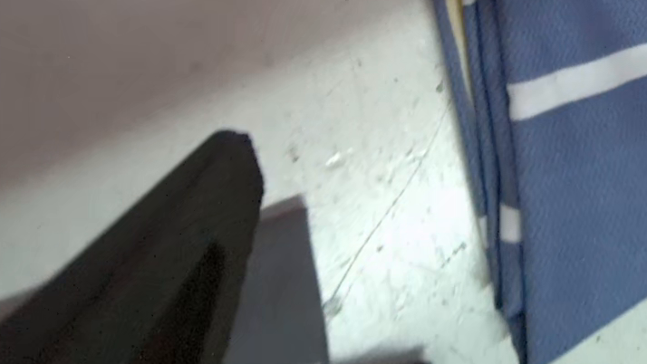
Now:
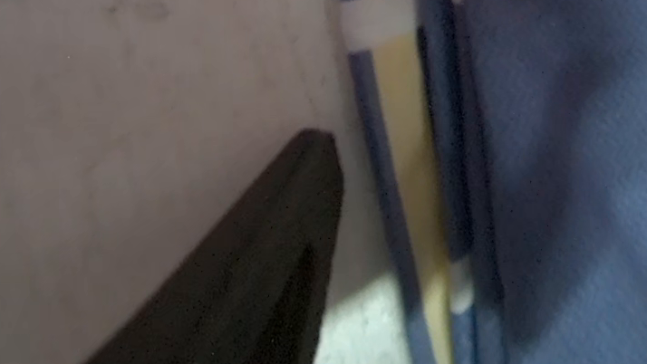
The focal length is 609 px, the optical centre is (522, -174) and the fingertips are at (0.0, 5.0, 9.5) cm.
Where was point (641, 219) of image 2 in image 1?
out of view
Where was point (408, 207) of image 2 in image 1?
out of view
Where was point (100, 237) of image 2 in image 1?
out of view
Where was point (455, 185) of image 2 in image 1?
out of view
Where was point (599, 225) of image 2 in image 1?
out of view
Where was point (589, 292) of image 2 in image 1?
[550, 0]
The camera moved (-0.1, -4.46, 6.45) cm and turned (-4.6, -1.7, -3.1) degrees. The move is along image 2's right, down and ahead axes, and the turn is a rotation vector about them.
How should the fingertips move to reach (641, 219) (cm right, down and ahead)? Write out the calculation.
Match in image 1: out of view, so can't triangulate
Depth by eye: about 11.5 cm
Right of the camera: about 2.2 cm
Down from the camera: about 7.0 cm
From the fingertips = (right, down, depth) - fingertips = (2.2, 7.0, 11.5) - (0.0, 5.0, 9.5) = (2.2, 2.0, 2.0) cm
Between the fingers? no
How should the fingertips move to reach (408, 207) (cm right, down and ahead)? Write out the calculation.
Match in image 1: out of view, so can't triangulate
Depth by eye: about 10.2 cm
Right of the camera: about -1.9 cm
Down from the camera: about 6.0 cm
From the fingertips = (right, down, depth) - fingertips = (-1.9, 6.0, 10.2) - (0.0, 5.0, 9.5) = (-1.9, 1.0, 0.7) cm
Between the fingers? maybe
